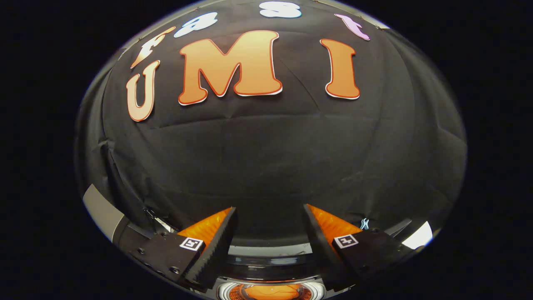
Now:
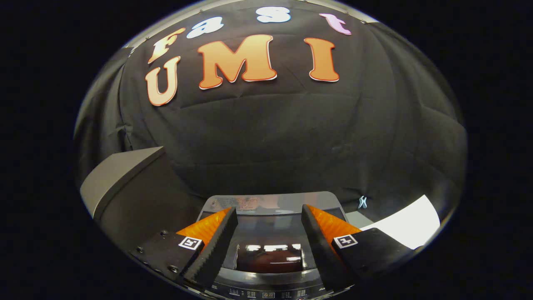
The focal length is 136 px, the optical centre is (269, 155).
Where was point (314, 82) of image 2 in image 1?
[330, 99]
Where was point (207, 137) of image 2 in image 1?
[192, 165]
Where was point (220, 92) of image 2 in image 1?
[204, 110]
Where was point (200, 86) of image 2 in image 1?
[180, 101]
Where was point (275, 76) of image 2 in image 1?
[279, 89]
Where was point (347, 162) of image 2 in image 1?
[356, 191]
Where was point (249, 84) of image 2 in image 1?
[244, 100]
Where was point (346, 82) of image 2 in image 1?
[367, 100]
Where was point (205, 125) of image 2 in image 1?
[189, 151]
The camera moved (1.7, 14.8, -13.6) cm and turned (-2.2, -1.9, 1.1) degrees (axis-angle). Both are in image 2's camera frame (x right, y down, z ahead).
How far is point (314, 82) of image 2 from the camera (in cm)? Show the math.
Match in image 1: (330, 99)
Lens distortion: too large to triangulate
Depth by eye: about 53.5 cm
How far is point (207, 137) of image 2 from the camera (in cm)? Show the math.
Match in image 1: (192, 165)
Lens distortion: too large to triangulate
Depth by eye: about 67.7 cm
